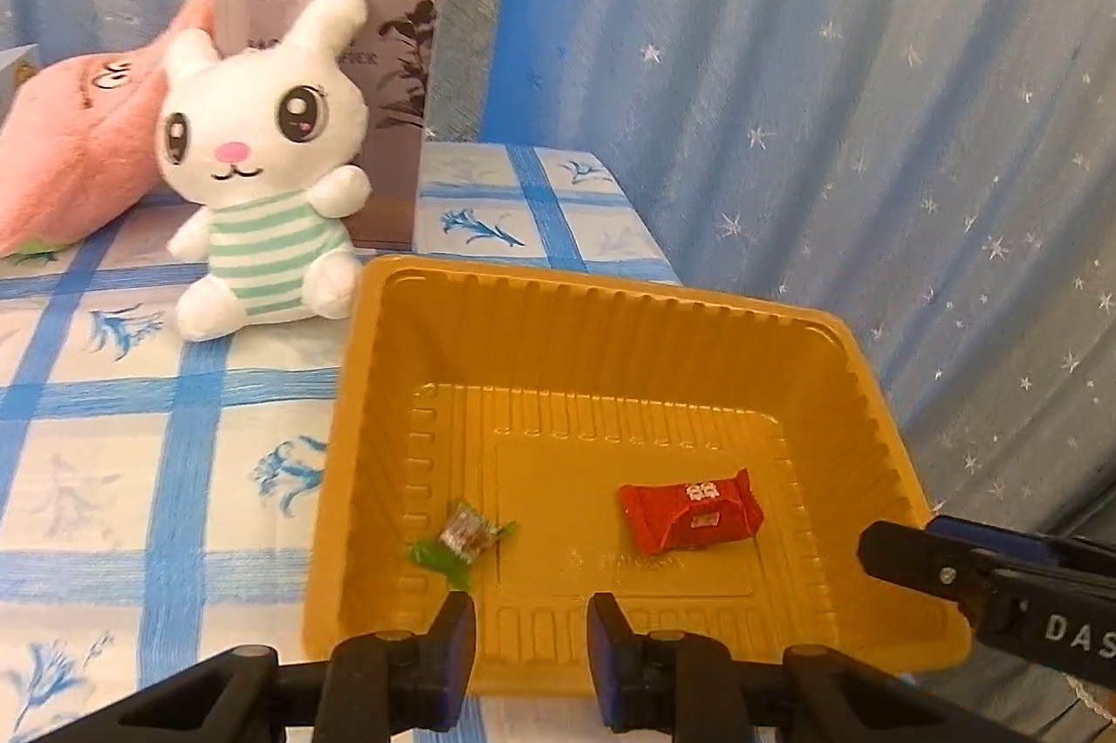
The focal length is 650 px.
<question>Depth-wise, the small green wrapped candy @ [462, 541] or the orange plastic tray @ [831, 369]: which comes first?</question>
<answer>The small green wrapped candy.</answer>
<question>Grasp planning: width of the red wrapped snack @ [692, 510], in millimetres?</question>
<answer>About 34 millimetres.</answer>
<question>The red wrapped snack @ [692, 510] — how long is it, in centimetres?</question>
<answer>About 6.6 centimetres.</answer>
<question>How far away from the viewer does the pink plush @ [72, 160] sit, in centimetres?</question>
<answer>About 31.4 centimetres.</answer>
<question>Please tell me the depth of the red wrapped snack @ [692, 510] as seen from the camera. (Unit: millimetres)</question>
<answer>About 297 millimetres.</answer>
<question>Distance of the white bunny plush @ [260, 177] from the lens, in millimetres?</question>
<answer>About 294 millimetres.</answer>
